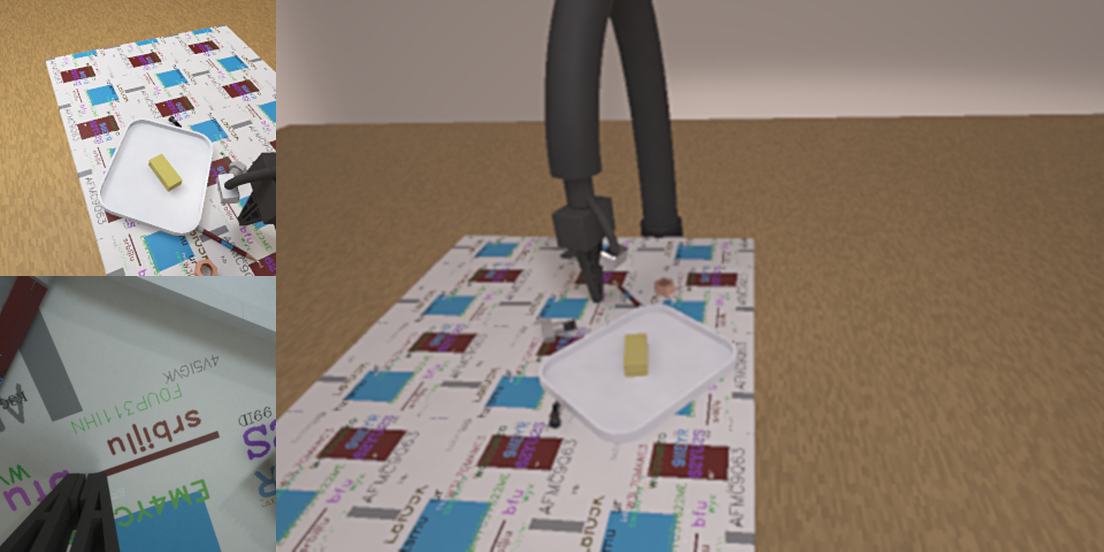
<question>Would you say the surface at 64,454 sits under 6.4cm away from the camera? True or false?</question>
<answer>false</answer>
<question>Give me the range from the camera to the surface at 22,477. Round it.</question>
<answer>11cm</answer>
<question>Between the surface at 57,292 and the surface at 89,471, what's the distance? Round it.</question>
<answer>7cm</answer>
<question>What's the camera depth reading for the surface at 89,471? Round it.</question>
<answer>11cm</answer>
